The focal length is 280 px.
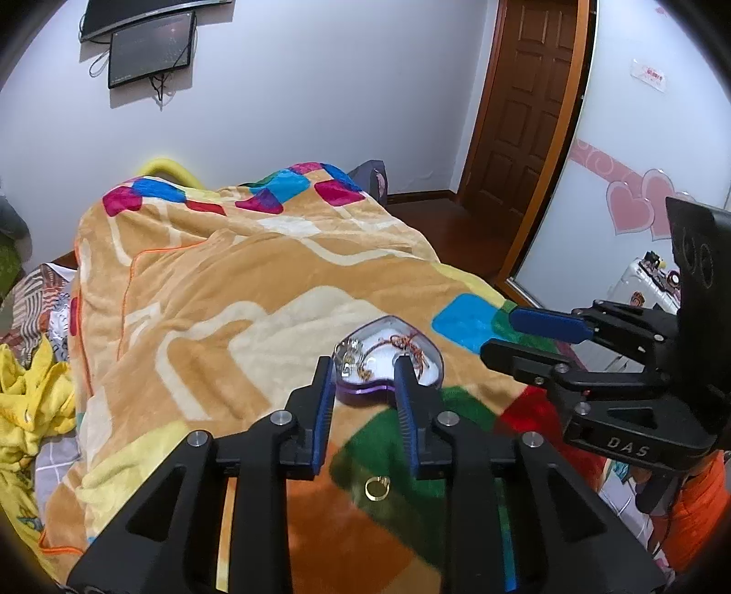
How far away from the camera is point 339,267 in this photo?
1.239 feet

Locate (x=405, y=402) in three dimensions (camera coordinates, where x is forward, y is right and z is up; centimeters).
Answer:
(8.9, 1.3, -3.6)

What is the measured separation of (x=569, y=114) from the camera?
706 mm

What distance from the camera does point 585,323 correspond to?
0.136m

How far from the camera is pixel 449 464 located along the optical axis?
6.4 cm

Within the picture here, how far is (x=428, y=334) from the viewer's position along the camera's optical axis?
1.043 ft

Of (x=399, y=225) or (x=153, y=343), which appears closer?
(x=153, y=343)

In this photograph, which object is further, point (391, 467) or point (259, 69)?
point (259, 69)

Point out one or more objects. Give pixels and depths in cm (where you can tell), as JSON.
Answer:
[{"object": "gold ring", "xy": [378, 488]}, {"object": "colourful fleece blanket", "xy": [219, 283], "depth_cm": 31.2}, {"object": "purple heart-shaped jewelry box", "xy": [365, 396], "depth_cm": 23.3}, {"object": "wooden door", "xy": [525, 105], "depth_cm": 134.5}]

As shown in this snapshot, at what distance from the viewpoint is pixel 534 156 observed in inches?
57.39

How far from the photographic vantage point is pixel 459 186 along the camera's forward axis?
2136mm

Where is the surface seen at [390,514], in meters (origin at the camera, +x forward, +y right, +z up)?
(0.161, 0.018, -0.163)

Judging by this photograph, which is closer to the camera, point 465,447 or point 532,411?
point 465,447

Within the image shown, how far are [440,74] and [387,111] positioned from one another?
1.710 feet

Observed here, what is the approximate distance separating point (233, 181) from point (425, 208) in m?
1.384

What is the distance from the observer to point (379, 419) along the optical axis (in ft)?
0.762

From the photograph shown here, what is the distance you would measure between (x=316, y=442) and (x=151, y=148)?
1.488 m

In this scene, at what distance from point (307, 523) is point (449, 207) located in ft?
7.589
